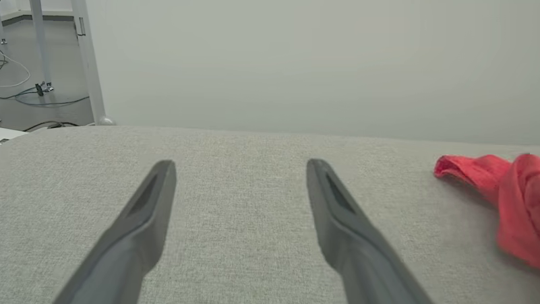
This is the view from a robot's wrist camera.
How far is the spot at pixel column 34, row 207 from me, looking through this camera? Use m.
Around 0.277 metres.
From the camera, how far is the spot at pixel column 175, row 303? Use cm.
Roughly 21.4 centimetres from the viewpoint.
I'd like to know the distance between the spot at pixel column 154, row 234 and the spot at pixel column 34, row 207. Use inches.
I get 10.9 inches.
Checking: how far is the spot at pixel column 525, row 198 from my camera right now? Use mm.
The camera is 275 millimetres from the spot at pixel column 525, row 198.
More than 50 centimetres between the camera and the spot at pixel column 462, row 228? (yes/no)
no
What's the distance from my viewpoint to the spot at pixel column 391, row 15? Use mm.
Maybe 588 millimetres.
